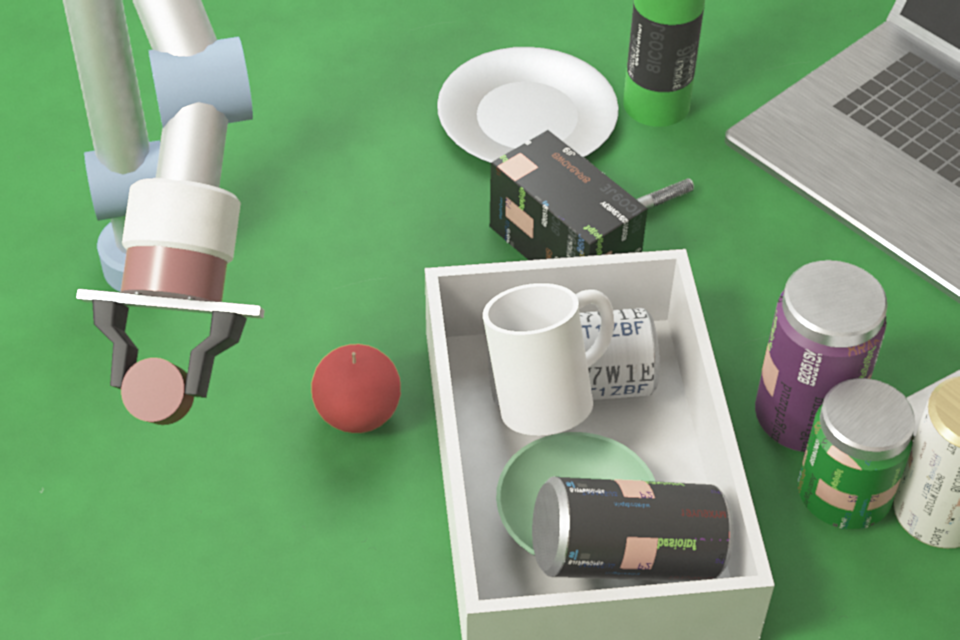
Operator: Depth difference? the plate at <526, 102> vs. the mug at <544, 358>.
Robot: It's 35.4 centimeters deeper.
Operator: What distance separates pixel <742, 389> from the camera?
Robot: Roughly 126.6 centimeters from the viewpoint.
Operator: Need depth of the jar at <856, 453> from the camera.
Robot: I'd estimate 111.5 centimeters.
Operator: Quick one: depth of pixel <734, 508>?
Robot: Roughly 112.3 centimeters.
Operator: Give the depth of pixel <863, 567> relative to the camera.
Robot: Roughly 116.2 centimeters from the viewpoint.
Operator: Depth to pixel <146, 181>, please.
Robot: I'd estimate 101.7 centimeters.
Operator: Which object lies further away from the lens, pixel <620, 90> or pixel <814, 435>?
Robot: Farther: pixel <620, 90>
Operator: Give me the direct distance from the plate at <526, 102> to the jar at <856, 453>.
Robot: approx 50.5 centimeters
